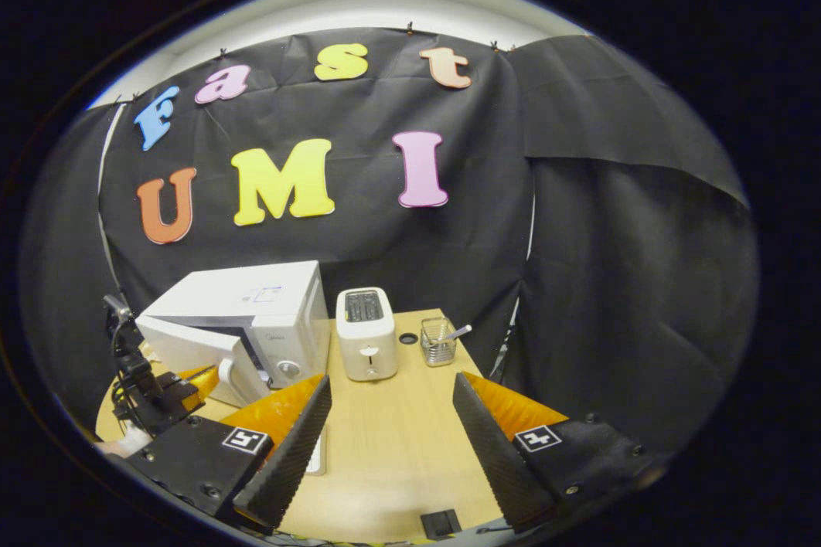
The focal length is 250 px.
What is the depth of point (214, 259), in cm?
75.3
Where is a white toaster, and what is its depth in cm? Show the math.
Position in the image: (365, 334)
Edge pixels: (338, 336), (394, 332)
Size in the image = √((394 - 338)² + (336 - 332)²) = 56 px
Physical size ≈ 11.9 cm
Distance = focal length · physical size / size in the image = 250 · 11.9 / 56 = 53.1 cm
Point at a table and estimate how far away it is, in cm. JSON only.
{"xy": [386, 453], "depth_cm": 34.8}
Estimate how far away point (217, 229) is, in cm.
71.5
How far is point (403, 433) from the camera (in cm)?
39.6
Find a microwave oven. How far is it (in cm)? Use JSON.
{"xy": [249, 296], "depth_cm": 46.8}
